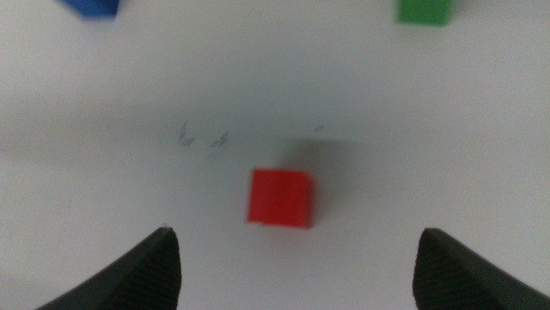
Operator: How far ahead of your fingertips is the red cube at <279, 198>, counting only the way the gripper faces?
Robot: 20.1 cm.
